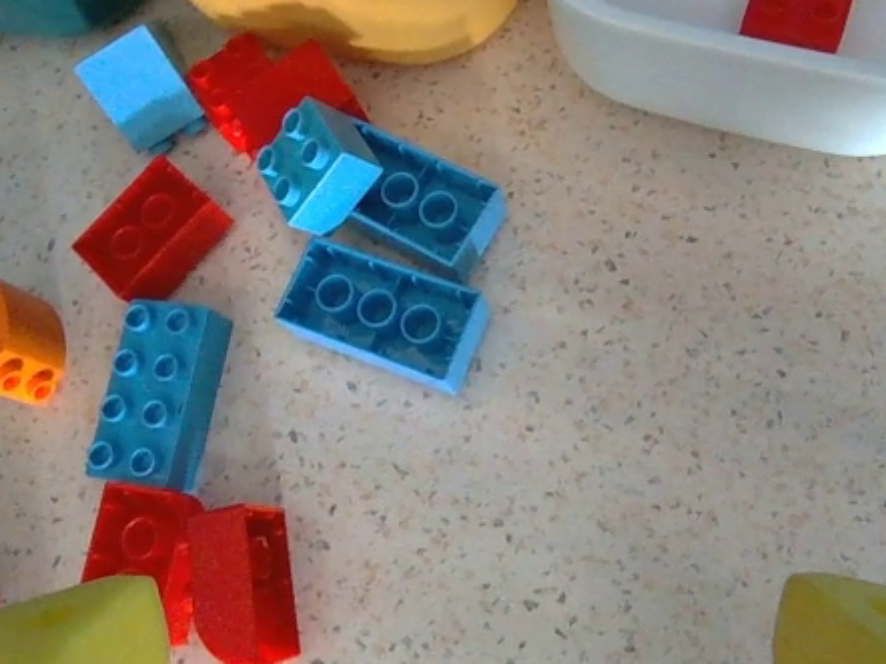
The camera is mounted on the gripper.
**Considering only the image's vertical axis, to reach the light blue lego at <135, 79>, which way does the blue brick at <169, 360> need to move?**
Up

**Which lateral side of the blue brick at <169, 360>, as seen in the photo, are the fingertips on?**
Right

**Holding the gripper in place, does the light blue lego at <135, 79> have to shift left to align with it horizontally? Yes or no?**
No

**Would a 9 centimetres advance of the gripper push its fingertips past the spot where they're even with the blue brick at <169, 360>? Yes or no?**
No

